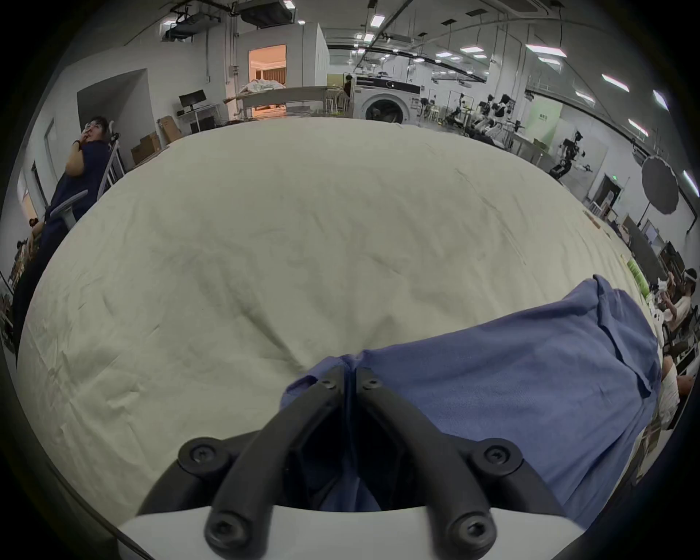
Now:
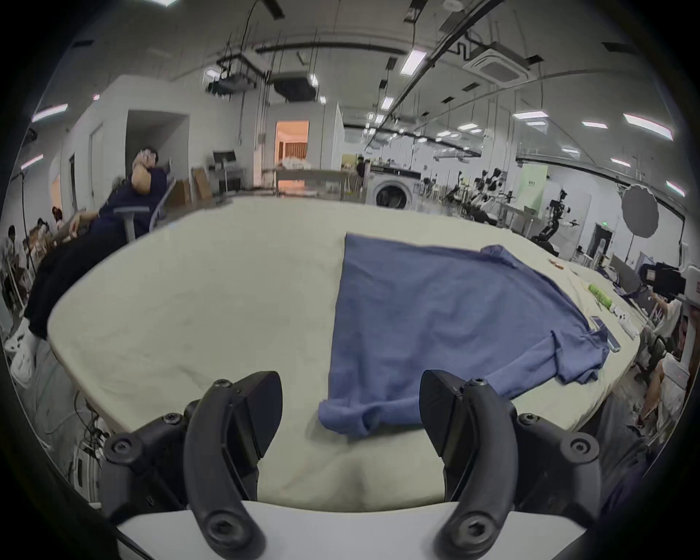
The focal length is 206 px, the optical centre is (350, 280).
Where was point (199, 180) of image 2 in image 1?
[168, 129]
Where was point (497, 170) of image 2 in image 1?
[505, 96]
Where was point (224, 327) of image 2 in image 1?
out of view
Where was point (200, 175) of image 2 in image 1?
[168, 124]
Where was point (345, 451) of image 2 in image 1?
out of view
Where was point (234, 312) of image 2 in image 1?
out of view
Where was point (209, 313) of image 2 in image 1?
out of view
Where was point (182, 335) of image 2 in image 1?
out of view
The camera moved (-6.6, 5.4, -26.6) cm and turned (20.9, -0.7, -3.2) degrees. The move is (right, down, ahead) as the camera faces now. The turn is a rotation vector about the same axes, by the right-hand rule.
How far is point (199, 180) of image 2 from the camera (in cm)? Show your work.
In image 1: (168, 129)
Lens distortion: too large to triangulate
Estimated depth ≈ 392.5 cm
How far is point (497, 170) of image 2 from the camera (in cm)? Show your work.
In image 1: (505, 96)
Lens distortion: too large to triangulate
Estimated depth ≈ 378.6 cm
